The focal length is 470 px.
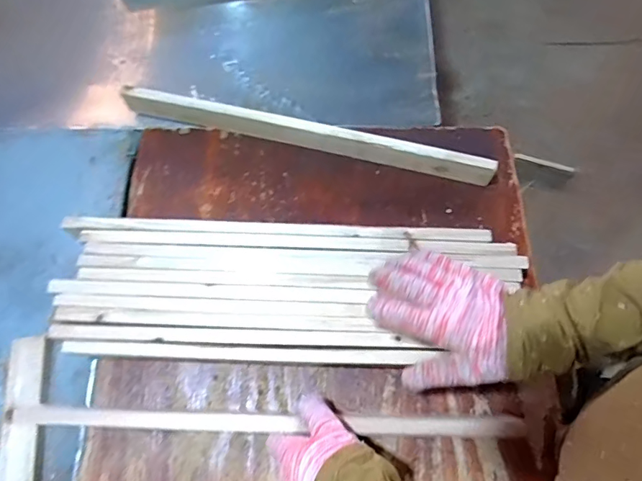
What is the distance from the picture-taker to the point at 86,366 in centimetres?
53.3

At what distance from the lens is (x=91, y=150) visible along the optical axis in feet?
2.08

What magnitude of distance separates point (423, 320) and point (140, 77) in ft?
1.80

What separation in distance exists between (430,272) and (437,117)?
0.30 m

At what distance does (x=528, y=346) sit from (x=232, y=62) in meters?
0.54

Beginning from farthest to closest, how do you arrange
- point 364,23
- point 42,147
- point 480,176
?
point 364,23 > point 42,147 > point 480,176

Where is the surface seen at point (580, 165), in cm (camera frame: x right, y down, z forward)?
(73.6, -21.3, 132.5)

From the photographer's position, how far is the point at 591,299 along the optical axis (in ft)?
1.25

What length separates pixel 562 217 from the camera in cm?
139.4

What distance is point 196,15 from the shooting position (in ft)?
2.33

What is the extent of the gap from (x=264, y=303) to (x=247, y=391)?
0.324 feet

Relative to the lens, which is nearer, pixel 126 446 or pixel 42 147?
pixel 126 446

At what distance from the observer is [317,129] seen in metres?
0.59

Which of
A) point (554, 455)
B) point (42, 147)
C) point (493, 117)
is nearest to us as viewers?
point (554, 455)

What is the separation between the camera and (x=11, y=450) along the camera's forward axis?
492 mm

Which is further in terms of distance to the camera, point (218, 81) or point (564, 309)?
point (218, 81)

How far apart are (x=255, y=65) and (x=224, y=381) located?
0.44m

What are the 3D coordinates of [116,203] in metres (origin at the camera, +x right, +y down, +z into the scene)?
(-0.269, -0.049, 0.616)

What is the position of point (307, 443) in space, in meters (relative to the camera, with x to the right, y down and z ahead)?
(-0.012, 0.179, 0.411)

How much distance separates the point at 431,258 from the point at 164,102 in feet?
1.33

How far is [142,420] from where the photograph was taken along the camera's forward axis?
461 millimetres

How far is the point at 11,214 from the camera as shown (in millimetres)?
608

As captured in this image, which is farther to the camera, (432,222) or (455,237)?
(432,222)
